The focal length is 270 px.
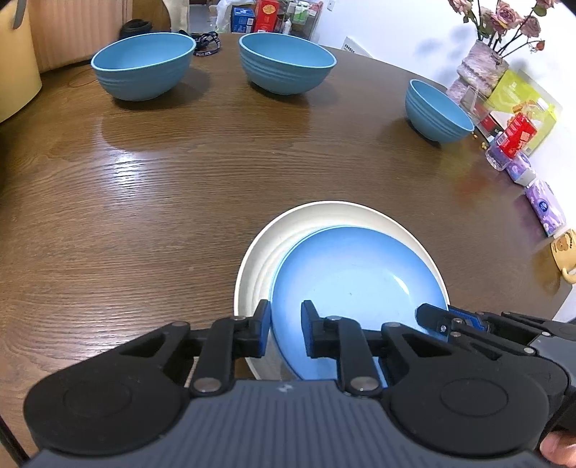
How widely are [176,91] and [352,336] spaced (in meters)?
0.396

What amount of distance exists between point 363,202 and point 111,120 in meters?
0.340

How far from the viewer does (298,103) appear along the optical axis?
0.377 m

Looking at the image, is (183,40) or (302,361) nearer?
(302,361)

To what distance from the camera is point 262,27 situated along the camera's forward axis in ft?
4.717

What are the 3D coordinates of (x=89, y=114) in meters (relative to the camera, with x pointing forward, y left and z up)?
(0.272, 0.278, 0.178)

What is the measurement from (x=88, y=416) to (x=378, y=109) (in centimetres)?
53.4

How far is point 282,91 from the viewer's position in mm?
351

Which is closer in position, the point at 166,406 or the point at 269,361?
the point at 166,406

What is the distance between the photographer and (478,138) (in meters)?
0.561

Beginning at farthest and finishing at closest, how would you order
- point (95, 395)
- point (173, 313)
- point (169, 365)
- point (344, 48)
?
point (344, 48)
point (173, 313)
point (169, 365)
point (95, 395)

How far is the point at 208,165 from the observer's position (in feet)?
0.891

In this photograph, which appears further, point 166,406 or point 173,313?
point 173,313

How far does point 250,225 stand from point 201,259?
0.185 feet

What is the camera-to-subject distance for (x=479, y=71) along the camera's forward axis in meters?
0.516

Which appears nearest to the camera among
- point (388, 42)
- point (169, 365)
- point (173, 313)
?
point (169, 365)

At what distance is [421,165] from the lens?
38.0 centimetres

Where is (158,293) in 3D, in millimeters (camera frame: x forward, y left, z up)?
(195, 102, -42)

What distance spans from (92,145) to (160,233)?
0.547 ft

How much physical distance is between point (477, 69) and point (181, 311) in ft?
2.982

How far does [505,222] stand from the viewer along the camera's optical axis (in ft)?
1.280

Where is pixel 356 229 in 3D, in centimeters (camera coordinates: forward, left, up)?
(21.3, -5.6, 0.9)

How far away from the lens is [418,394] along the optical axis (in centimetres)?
5.1
